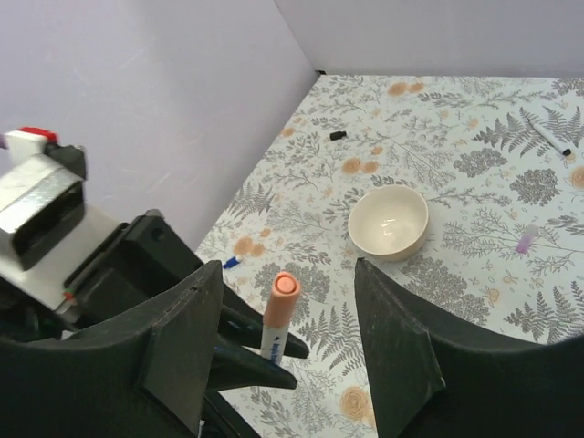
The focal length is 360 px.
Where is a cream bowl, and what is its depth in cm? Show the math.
Location: (389, 222)
Edge pixels: (375, 255), (404, 185)
Size in the image = √((404 − 375)² + (255 − 185)²) = 76 px
True size ≈ 11.3 cm
Depth = focal length × true size ÷ size in the image = 360 × 11.3 ÷ 76 = 53.5 cm
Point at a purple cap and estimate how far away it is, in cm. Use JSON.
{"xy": [525, 242], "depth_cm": 46.2}
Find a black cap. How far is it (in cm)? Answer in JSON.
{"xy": [337, 136], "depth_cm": 74.6}
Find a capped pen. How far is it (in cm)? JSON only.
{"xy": [276, 335], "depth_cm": 17.1}
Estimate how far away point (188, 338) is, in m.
0.099
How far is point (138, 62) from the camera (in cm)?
63.5
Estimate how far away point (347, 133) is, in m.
0.741
